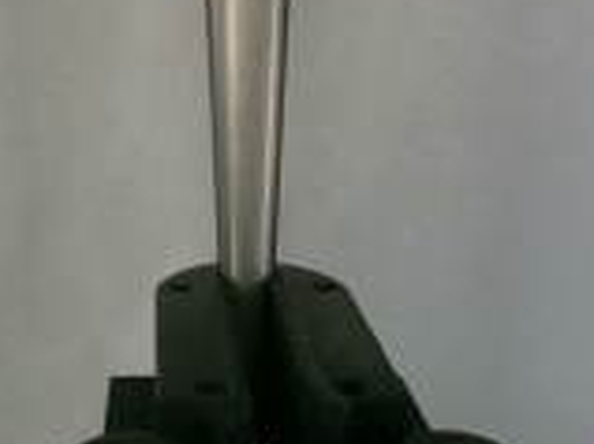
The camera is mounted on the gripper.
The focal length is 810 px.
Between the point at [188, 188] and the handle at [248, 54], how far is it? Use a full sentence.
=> From the handle at [248, 54] to the point at [188, 188] it is 5.9 centimeters.
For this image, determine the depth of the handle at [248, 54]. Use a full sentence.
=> Along the camera's viewing axis, the handle at [248, 54] is 8.8 centimeters out.
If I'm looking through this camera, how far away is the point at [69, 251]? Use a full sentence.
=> The point at [69, 251] appears at a camera distance of 13.8 centimeters.
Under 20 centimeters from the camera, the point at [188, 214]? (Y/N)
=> Y
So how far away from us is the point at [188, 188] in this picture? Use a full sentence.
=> The distance between the camera and the point at [188, 188] comes out to 14.4 centimeters.
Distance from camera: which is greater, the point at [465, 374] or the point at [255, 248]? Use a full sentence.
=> Of the point at [465, 374] and the point at [255, 248], the camera is farther from the point at [465, 374].
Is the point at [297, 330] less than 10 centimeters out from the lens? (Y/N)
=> Y
